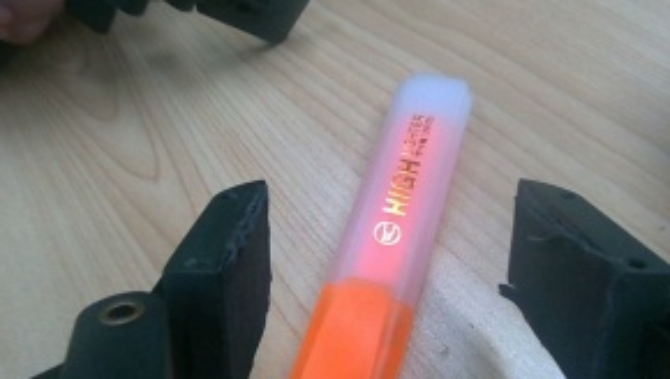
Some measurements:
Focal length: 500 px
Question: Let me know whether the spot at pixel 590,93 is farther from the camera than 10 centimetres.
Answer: Yes.

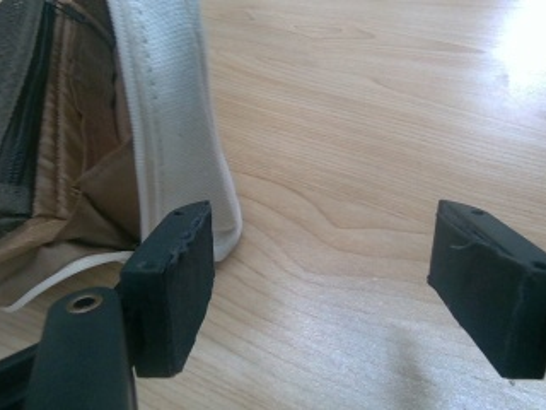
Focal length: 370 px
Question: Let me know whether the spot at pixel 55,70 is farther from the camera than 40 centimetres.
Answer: No.

